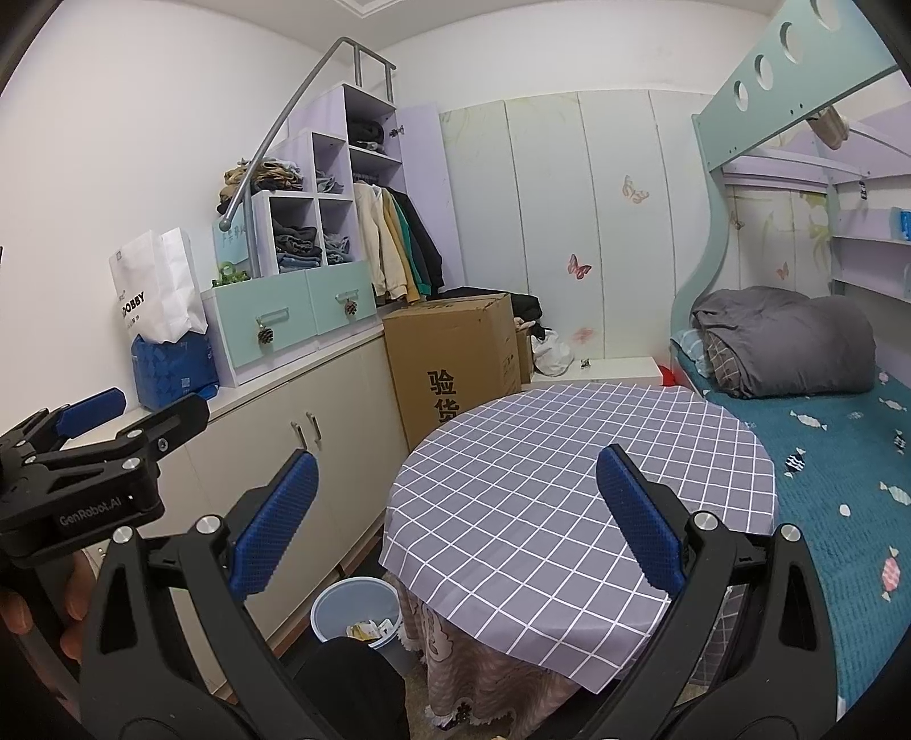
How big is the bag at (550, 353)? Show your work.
True size: about 18.9 cm
Opposite edges: (544, 339), (561, 374)
Size in the image = sqrt((561 - 544)^2 + (374 - 339)^2) = 39 px
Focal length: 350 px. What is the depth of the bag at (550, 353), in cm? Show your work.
Distance = focal length * true size / size in the image = 350 * 18.9 / 39 = 169.6 cm
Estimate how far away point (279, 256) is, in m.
1.03
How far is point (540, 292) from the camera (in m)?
1.80
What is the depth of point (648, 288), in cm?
158.4
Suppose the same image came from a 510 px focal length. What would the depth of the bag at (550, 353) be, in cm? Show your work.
Distance = focal length * true size / size in the image = 510 * 18.9 / 39 = 247.2 cm
